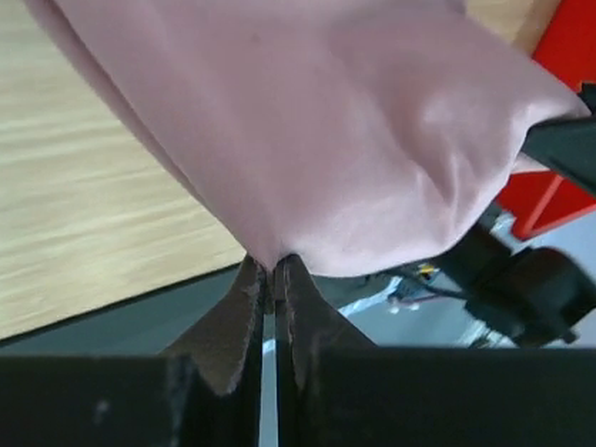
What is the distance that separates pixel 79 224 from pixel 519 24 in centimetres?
34.7

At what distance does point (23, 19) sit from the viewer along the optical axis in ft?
0.67

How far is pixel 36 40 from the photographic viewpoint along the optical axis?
0.21 metres

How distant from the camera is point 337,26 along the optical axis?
0.27 meters

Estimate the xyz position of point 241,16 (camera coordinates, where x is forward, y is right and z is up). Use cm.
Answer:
(23.9, -2.5, 9.0)

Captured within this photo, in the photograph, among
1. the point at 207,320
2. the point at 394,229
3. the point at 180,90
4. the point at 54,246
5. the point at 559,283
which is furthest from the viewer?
the point at 559,283

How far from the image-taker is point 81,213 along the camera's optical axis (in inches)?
11.15

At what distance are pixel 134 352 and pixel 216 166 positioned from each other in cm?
24.6

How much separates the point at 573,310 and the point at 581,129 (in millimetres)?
260

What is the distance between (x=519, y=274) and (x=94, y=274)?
349 mm

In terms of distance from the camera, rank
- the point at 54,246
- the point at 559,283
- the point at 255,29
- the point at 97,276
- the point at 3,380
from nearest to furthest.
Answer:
the point at 3,380 < the point at 255,29 < the point at 54,246 < the point at 97,276 < the point at 559,283

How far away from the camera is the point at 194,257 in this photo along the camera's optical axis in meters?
0.36

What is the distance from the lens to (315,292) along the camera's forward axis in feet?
0.37

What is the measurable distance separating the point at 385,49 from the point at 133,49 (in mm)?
136

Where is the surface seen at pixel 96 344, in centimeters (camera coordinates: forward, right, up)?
(35.4, -12.7, -7.6)

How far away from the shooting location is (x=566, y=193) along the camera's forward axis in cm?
52.0

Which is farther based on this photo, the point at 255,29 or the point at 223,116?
the point at 255,29

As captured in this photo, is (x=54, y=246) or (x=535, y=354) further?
(x=54, y=246)

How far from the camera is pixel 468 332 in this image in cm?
80.4

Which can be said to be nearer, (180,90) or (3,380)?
(3,380)

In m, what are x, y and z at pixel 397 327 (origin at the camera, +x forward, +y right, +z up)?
(0.671, 0.117, -0.122)

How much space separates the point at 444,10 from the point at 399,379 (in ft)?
1.04

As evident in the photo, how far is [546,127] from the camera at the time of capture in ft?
0.85
